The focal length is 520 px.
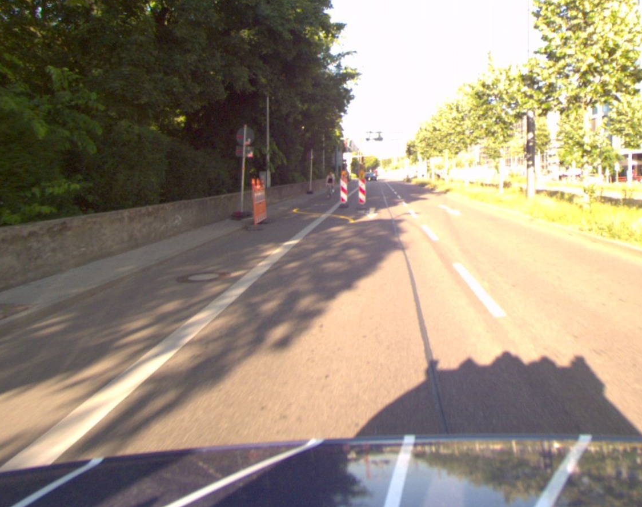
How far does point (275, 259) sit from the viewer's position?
10.4 meters

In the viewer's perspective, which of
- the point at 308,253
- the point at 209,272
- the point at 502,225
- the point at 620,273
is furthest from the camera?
the point at 502,225

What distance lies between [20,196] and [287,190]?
61.6 ft

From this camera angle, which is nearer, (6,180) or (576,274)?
(576,274)

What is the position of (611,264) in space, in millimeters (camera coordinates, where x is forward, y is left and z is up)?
(7973, -4784, -218)

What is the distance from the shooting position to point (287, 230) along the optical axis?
50.7 feet

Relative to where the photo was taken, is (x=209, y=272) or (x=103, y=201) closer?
(x=209, y=272)

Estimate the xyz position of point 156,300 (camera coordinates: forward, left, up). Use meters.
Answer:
(7.79, 2.15, -0.58)

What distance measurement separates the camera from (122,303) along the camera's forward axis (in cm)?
771

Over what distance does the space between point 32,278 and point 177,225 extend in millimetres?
5128

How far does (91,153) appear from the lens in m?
11.4

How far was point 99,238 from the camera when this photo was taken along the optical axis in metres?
9.68

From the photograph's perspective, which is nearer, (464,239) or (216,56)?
(464,239)

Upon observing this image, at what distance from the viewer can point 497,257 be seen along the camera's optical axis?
365 inches

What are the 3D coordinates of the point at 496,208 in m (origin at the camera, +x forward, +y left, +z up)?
(18.20, -6.48, 1.58)

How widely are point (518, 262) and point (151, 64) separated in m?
10.7

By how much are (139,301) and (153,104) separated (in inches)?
333

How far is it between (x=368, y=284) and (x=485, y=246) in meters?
3.82

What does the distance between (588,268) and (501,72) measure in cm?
1678

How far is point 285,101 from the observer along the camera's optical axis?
1999 centimetres

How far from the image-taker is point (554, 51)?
41.8ft

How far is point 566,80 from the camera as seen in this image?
14071 mm

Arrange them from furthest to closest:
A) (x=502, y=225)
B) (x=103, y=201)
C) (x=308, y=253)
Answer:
(x=502, y=225) → (x=103, y=201) → (x=308, y=253)
